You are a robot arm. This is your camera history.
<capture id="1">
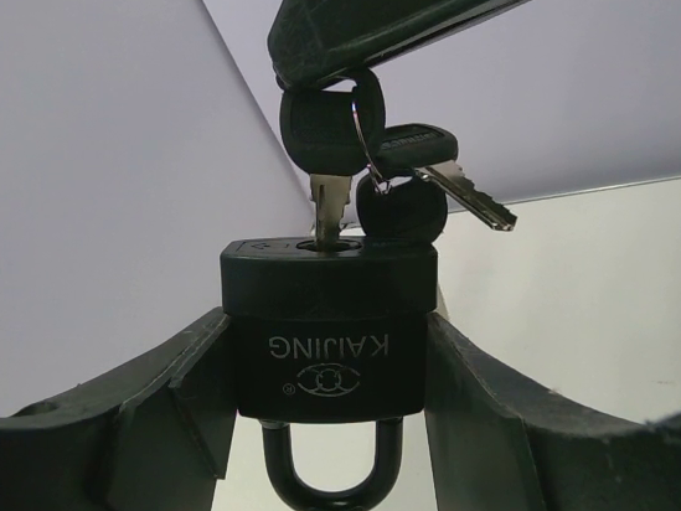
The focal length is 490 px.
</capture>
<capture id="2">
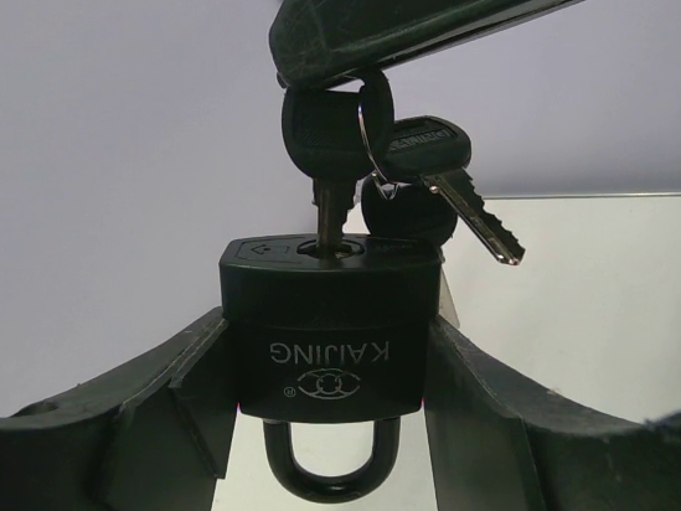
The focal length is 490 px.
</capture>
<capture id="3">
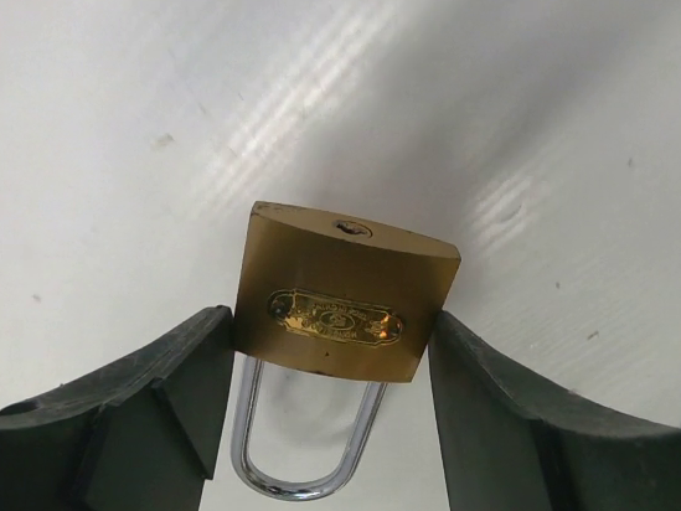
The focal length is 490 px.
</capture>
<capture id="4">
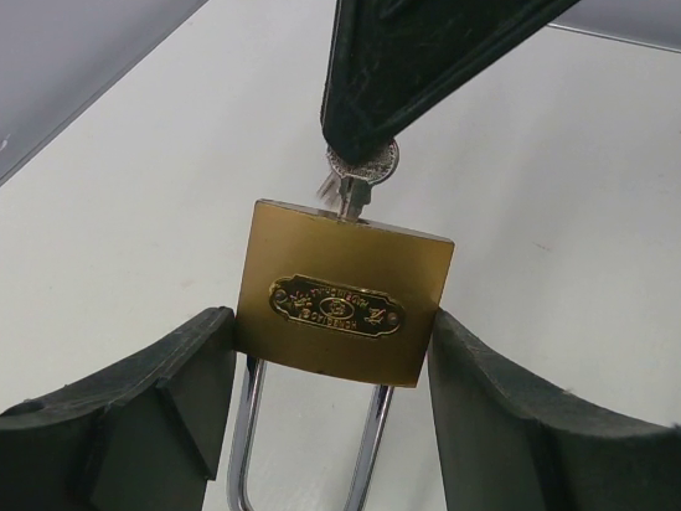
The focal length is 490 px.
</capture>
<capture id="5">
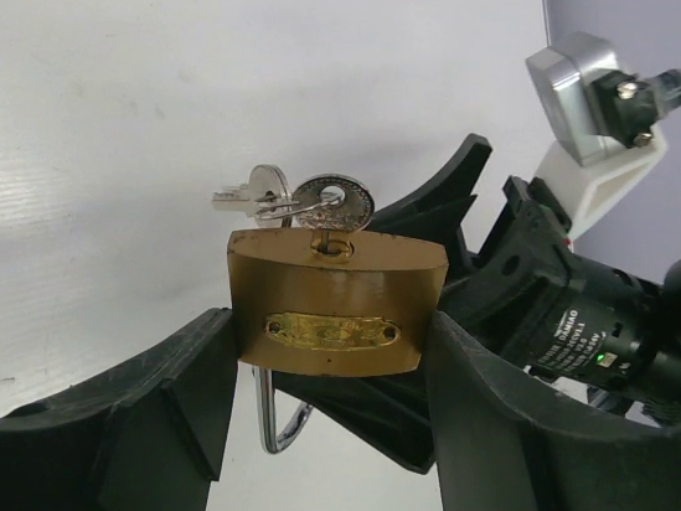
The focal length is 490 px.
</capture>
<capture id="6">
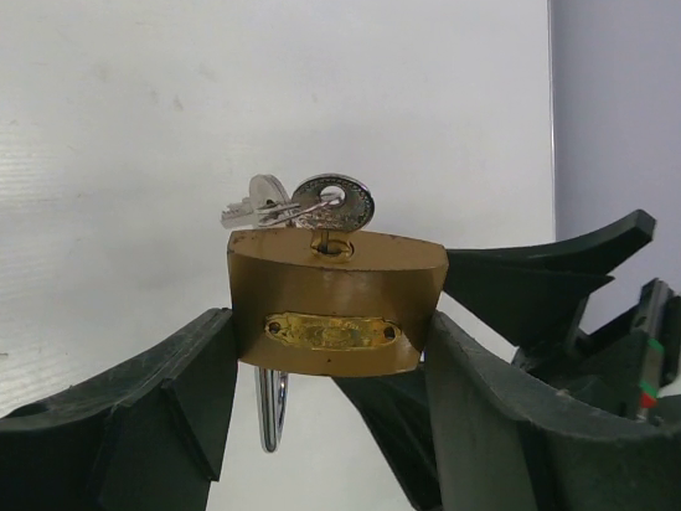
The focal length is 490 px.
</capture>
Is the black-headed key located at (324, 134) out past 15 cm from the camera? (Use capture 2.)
No
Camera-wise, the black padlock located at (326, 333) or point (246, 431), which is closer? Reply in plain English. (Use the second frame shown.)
The closer one is the black padlock located at (326, 333).
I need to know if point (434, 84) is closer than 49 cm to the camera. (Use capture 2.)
No
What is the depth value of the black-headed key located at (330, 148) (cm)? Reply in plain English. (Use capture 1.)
Approximately 12.3 cm.
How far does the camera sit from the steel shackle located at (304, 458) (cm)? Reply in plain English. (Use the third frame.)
The steel shackle located at (304, 458) sits about 21.3 cm away.
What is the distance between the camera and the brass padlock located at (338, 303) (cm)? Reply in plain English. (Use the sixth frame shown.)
Approximately 12.4 cm.
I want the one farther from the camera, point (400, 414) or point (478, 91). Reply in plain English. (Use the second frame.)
Point (478, 91) lies farther out.
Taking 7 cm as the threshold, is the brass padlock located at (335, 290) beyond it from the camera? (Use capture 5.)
Yes
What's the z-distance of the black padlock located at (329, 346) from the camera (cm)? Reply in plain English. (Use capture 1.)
About 12.2 cm.
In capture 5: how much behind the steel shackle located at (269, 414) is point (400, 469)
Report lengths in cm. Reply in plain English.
28.4 cm, approximately.
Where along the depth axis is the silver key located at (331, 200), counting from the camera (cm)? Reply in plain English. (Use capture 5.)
Maybe 13.1 cm.
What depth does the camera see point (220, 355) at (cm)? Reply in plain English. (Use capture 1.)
Maybe 11.9 cm.
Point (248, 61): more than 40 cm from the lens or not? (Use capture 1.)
Yes
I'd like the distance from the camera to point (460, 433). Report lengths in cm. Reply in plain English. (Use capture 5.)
9.3 cm from the camera.
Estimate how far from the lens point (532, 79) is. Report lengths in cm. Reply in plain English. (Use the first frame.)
Roughly 62.0 cm.
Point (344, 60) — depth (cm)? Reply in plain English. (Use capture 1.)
Roughly 11.0 cm.
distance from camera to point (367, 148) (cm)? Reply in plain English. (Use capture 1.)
I'd estimate 12.3 cm.
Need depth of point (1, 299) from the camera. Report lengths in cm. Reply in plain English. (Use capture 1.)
About 46.2 cm.
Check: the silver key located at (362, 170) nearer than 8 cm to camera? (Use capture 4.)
No
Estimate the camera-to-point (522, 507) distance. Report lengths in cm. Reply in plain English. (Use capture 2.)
Maybe 5.9 cm.
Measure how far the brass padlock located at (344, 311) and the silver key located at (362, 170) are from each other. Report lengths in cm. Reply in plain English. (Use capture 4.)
That's roughly 3.9 cm.
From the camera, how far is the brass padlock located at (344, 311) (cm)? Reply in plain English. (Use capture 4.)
Roughly 13.3 cm from the viewpoint.
